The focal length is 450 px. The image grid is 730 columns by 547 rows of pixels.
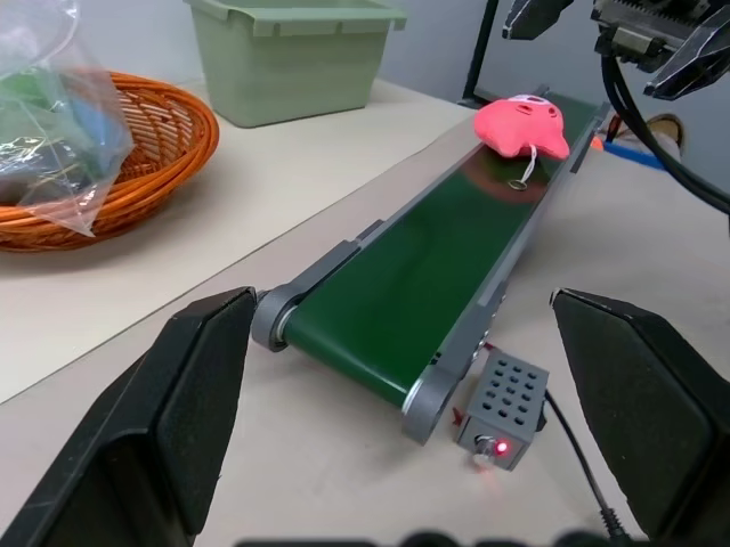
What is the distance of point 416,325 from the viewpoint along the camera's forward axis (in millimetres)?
260

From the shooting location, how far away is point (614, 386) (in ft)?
0.26

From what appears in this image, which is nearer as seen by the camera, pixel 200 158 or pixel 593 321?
pixel 593 321

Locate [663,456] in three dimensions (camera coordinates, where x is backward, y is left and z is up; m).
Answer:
(-0.067, -0.045, -0.027)

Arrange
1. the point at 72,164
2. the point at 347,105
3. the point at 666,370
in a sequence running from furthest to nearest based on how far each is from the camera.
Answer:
the point at 347,105 > the point at 72,164 > the point at 666,370

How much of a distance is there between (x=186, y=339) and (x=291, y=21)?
563mm

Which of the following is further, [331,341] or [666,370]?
[331,341]

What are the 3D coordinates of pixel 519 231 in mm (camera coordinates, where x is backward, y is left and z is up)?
(-353, -121, 34)

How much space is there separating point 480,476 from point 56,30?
0.42m

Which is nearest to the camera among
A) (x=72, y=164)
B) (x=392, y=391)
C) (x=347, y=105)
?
(x=392, y=391)

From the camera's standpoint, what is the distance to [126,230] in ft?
1.28

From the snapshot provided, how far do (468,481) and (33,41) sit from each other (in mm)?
413

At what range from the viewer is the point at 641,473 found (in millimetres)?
72

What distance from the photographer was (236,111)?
0.59 metres

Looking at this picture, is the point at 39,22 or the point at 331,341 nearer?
the point at 331,341

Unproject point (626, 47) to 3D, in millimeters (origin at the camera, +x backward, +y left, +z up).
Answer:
(-225, -133, 116)

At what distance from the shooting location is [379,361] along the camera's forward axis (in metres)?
0.24

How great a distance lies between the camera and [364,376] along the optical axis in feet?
0.76

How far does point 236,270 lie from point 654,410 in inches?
13.56

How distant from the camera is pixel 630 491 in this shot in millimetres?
74

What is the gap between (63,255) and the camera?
36.1 centimetres

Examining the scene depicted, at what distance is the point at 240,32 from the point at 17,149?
31.0cm

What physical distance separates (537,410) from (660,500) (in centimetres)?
20.3
